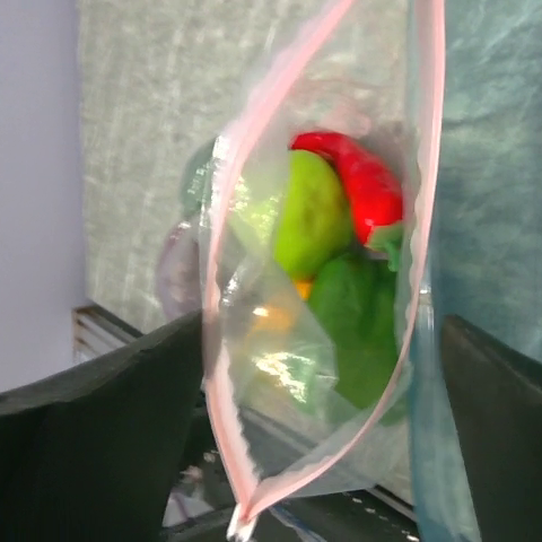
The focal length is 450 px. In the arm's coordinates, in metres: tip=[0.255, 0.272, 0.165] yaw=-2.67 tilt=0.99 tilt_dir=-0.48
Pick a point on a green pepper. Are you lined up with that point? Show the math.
Green pepper: at (352, 296)
Where the gripper would land if it went straight down: (500, 275)
Gap right in the picture ≈ -0.048 m
Gap up in the picture ≈ -0.008 m
Picture right, in the arm's axes = (cos(yaw), sin(yaw)) = (cos(-2.67), sin(-2.67)) = (-0.891, -0.454)
Picture up, in the arm's axes = (-sin(yaw), cos(yaw)) = (0.454, -0.891)
Move = gap right × picture right + gap up × picture up = -0.048 × (-0.891, -0.454) + (-0.008) × (0.454, -0.891) = (0.039, 0.029) m
Target = tip + move = (0.255, 0.272) + (0.039, 0.029) = (0.294, 0.301) m
Distance to move = √(0.039² + 0.029²) = 0.049 m
Lined up (within 0.02 m)? 0.049 ≥ 0.02, so no
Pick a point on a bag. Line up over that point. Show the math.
Bag: at (349, 76)
Where the gripper would land if it went straight down: (500, 275)
Gap right in the picture ≈ -0.110 m
Gap up in the picture ≈ 0.131 m
Picture right, in the arm's axes = (cos(yaw), sin(yaw)) = (cos(-2.67), sin(-2.67)) = (-0.891, -0.454)
Picture up, in the arm's axes = (-sin(yaw), cos(yaw)) = (0.454, -0.891)
Move = gap right × picture right + gap up × picture up = -0.110 × (-0.891, -0.454) + 0.131 × (0.454, -0.891) = (0.157, -0.067) m
Target = tip + move = (0.255, 0.272) + (0.157, -0.067) = (0.412, 0.205) m
Distance to move = √(0.157² + (-0.067)²) = 0.171 m
Lined up already (within 0.02 m)? 0.171 ≥ 0.02, so no
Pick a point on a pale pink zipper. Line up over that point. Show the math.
Pale pink zipper: at (256, 496)
Where the gripper would land if it went straight down: (500, 275)
Gap right in the picture ≈ -0.026 m
Gap up in the picture ≈ -0.071 m
Picture right, in the arm's axes = (cos(yaw), sin(yaw)) = (cos(-2.67), sin(-2.67)) = (-0.891, -0.454)
Picture up, in the arm's axes = (-sin(yaw), cos(yaw)) = (0.454, -0.891)
Move = gap right × picture right + gap up × picture up = -0.026 × (-0.891, -0.454) + (-0.071) × (0.454, -0.891) = (-0.009, 0.075) m
Target = tip + move = (0.255, 0.272) + (-0.009, 0.075) = (0.246, 0.347) m
Distance to move = √((-0.009)² + 0.075²) = 0.076 m
Lined up already (within 0.02 m)? 0.076 ≥ 0.02, so no
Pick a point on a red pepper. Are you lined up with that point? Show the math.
Red pepper: at (372, 186)
Where the gripper would land if it went straight down: (500, 275)
Gap right in the picture ≈ -0.040 m
Gap up in the picture ≈ 0.050 m
Picture right, in the arm's axes = (cos(yaw), sin(yaw)) = (cos(-2.67), sin(-2.67)) = (-0.891, -0.454)
Picture up, in the arm's axes = (-sin(yaw), cos(yaw)) = (0.454, -0.891)
Move = gap right × picture right + gap up × picture up = -0.040 × (-0.891, -0.454) + 0.050 × (0.454, -0.891) = (0.058, -0.026) m
Target = tip + move = (0.255, 0.272) + (0.058, -0.026) = (0.313, 0.246) m
Distance to move = √(0.058² + (-0.026)²) = 0.064 m
Lined up (within 0.02 m)? 0.064 ≥ 0.02, so no
